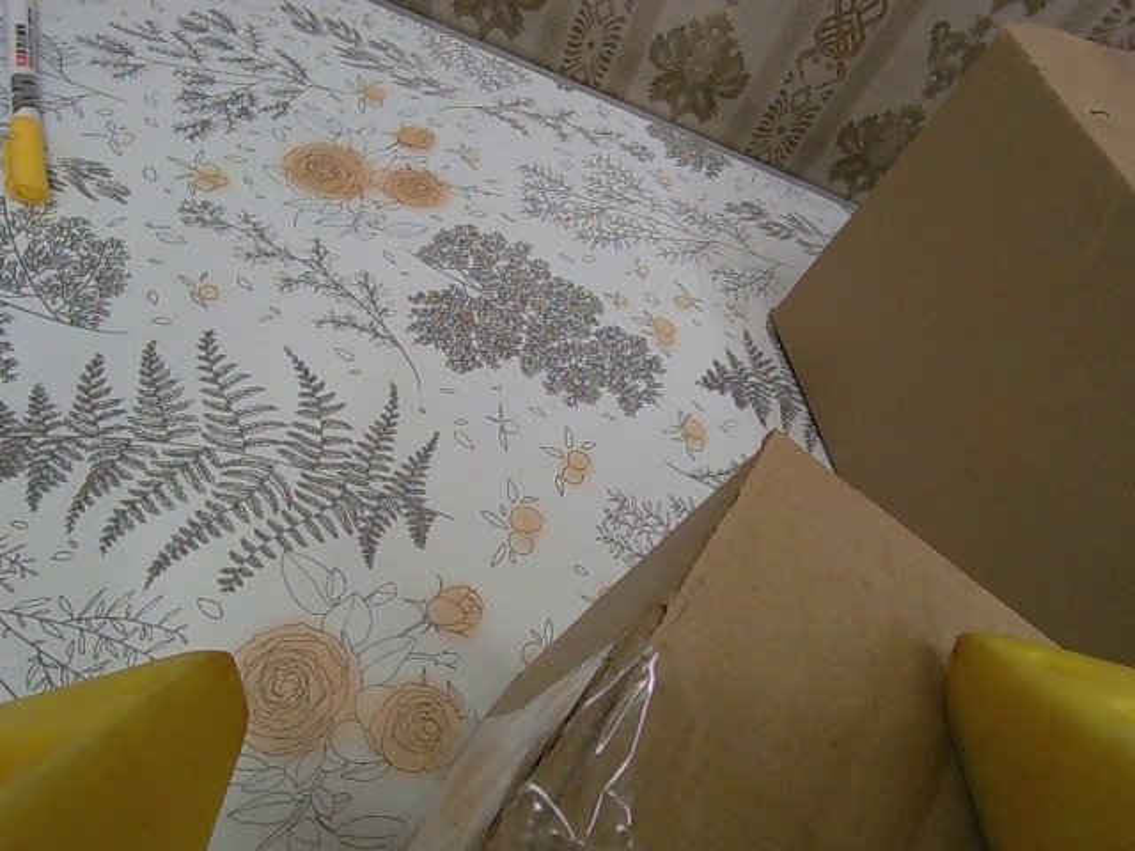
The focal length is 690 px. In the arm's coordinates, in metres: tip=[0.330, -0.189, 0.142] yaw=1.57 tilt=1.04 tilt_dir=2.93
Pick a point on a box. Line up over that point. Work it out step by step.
Box: at (960, 328)
Going straight down, the gripper lands at: (586, 679)
Offset right in the image ≈ 0.176 m
Offset up in the image ≈ 0.150 m
Image right, in the arm's axes = (cos(yaw), sin(yaw)) = (cos(1.57), sin(1.57)) = (0.001, 1.000)
Image up, in the arm's axes = (-sin(yaw), cos(yaw)) = (-1.000, 0.001)
Move = offset right · image right + offset up · image up = 0.176 · (0.001, 1.000) + 0.150 · (-1.000, 0.001) = (-0.150, 0.176) m
Target = tip + move = (0.330, -0.189) + (-0.150, 0.176) = (0.180, -0.013) m
Length of the move = √((-0.150)² + 0.176²) = 0.231 m
Already lined up (within 0.02 m)? 0.231 ≥ 0.02, so no
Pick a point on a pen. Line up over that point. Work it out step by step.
Pen: at (29, 172)
Going straight down, the gripper lands at: (586, 679)
Offset right in the image ≈ -0.174 m
Offset up in the image ≈ 0.201 m
Image right, in the arm's axes = (cos(yaw), sin(yaw)) = (cos(1.57), sin(1.57)) = (0.001, 1.000)
Image up, in the arm's axes = (-sin(yaw), cos(yaw)) = (-1.000, 0.001)
Move = offset right · image right + offset up · image up = -0.174 · (0.001, 1.000) + 0.201 · (-1.000, 0.001) = (-0.201, -0.174) m
Target = tip + move = (0.330, -0.189) + (-0.201, -0.174) = (0.129, -0.363) m
Length of the move = √((-0.201)² + (-0.174)²) = 0.266 m
Already lined up (within 0.02 m)? 0.266 ≥ 0.02, so no
